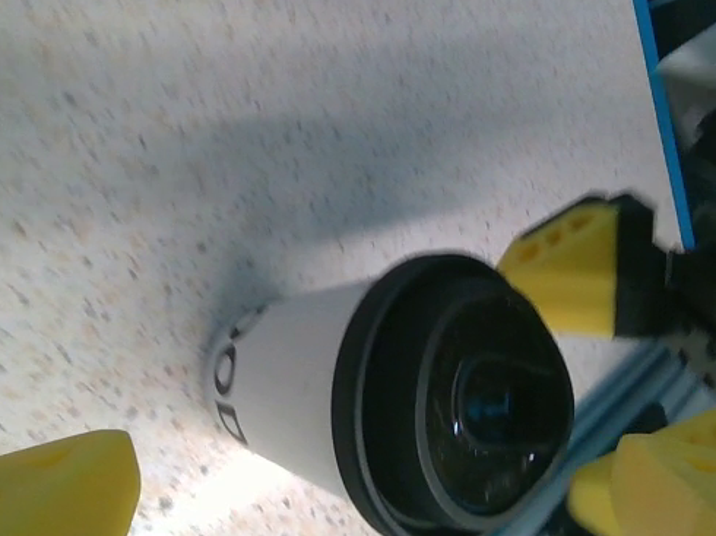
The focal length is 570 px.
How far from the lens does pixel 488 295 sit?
0.521 ft

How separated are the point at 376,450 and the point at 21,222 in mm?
145

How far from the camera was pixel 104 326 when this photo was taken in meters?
0.212

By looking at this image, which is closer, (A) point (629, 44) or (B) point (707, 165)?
(B) point (707, 165)

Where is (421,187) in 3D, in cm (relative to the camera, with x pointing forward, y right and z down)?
(33.5, 3.8, -4.7)

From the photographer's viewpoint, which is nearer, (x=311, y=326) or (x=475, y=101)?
(x=311, y=326)

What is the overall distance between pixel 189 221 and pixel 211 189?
0.70 inches

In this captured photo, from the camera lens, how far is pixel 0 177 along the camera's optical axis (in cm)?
19.3

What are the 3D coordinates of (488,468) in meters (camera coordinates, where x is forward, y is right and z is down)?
(0.158, 0.036, 0.055)

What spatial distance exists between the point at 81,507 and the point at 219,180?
0.184m

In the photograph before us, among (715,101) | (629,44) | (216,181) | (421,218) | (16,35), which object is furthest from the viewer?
(629,44)

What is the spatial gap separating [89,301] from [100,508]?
140 millimetres

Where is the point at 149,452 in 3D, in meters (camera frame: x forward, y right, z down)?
(0.219, -0.080, 0.070)

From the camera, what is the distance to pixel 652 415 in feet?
1.640

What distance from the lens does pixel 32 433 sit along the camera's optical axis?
0.637 ft

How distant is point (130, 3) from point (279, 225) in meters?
0.111

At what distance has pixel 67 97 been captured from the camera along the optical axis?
0.685ft

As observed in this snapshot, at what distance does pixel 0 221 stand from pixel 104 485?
14.3 centimetres

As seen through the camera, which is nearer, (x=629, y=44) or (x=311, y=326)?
(x=311, y=326)

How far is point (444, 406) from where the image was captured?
5.76 inches

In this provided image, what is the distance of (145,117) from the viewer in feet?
0.747

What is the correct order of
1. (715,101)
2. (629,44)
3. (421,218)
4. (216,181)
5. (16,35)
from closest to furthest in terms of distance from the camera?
(715,101) → (16,35) → (216,181) → (421,218) → (629,44)

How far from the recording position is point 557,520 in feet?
1.285
